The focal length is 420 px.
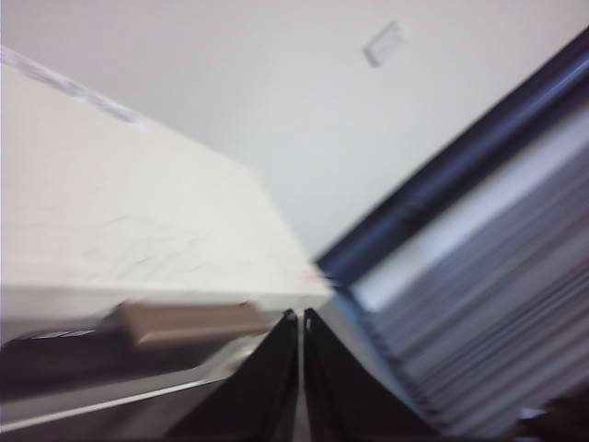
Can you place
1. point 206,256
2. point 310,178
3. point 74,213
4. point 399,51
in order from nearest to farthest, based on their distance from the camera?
point 74,213
point 206,256
point 399,51
point 310,178

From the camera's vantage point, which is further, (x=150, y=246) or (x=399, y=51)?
(x=399, y=51)

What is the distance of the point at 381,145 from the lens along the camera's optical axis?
122.7cm

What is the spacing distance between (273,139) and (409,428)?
3.049 feet

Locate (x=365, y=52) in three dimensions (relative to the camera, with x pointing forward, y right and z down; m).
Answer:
(0.926, 0.142, -0.373)

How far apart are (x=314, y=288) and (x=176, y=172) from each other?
184 millimetres

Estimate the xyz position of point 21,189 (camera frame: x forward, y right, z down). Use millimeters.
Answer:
(213, -142, -16)

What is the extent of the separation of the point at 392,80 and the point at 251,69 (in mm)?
419

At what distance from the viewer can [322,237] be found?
148.5 cm

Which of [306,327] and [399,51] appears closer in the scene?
[306,327]

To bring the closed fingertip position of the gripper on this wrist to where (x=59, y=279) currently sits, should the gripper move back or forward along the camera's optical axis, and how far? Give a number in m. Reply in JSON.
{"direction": "forward", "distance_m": 0.074}

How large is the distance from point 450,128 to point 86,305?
4.411 ft

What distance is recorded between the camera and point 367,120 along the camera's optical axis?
110.5cm

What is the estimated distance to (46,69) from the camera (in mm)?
306

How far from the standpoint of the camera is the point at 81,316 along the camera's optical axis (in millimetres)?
227

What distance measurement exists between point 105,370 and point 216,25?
53.7 cm

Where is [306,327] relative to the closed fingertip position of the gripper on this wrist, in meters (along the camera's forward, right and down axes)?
(-0.015, 0.000, -0.002)

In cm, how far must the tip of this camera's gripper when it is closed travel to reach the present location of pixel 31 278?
13.6

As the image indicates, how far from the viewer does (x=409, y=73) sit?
3.452ft

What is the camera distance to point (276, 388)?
79mm

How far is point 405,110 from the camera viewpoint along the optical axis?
3.821 feet

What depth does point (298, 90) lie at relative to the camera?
34.95 inches

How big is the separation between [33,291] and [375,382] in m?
0.173

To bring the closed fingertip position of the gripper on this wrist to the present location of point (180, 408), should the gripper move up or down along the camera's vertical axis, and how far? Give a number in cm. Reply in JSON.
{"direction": "down", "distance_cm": 17.9}

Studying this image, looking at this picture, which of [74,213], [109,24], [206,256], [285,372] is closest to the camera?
[285,372]

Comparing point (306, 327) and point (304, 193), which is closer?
point (306, 327)

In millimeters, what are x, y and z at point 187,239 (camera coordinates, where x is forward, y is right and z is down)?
(307, -84, 13)
